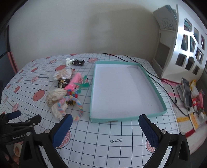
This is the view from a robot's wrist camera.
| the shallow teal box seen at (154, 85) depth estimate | 10.6 inches. |
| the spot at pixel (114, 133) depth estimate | 7.1 inches. |
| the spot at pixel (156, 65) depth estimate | 19.0 inches. |
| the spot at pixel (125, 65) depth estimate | 15.5 inches. |
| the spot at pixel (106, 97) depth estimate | 10.2 inches. |
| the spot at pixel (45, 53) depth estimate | 24.3 inches. |
